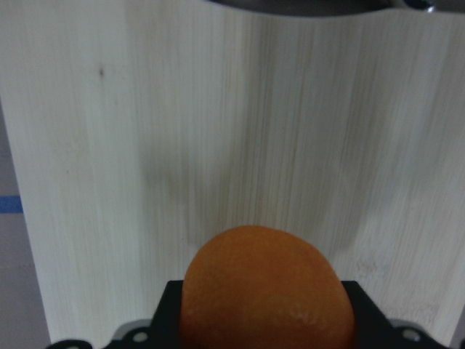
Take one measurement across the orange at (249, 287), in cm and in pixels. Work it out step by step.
Actual size ≈ 6.0 cm
Edge pixels: (183, 287), (343, 287)
Size in the image = 343 - 183 = 160 px
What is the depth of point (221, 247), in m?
0.132
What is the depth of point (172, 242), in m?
0.171
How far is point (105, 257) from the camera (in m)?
0.172
